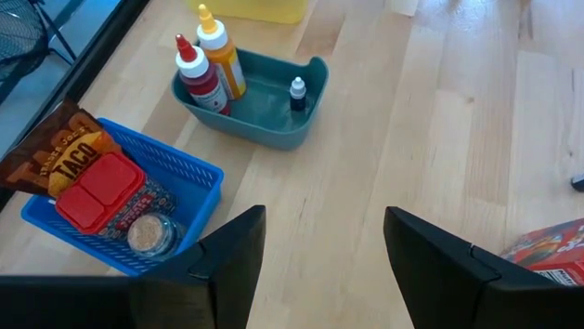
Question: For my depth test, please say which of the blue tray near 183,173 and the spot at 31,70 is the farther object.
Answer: spot at 31,70

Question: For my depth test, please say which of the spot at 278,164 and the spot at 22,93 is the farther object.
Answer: spot at 22,93

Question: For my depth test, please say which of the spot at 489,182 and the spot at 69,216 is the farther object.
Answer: spot at 489,182

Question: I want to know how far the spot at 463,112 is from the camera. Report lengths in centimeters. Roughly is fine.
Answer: 36

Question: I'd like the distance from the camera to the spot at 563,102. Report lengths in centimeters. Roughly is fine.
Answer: 36

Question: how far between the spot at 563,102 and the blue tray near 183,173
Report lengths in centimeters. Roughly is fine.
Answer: 46

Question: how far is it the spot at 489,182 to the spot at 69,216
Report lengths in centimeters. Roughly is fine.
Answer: 41

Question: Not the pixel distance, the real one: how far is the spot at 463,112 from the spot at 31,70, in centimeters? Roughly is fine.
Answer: 187

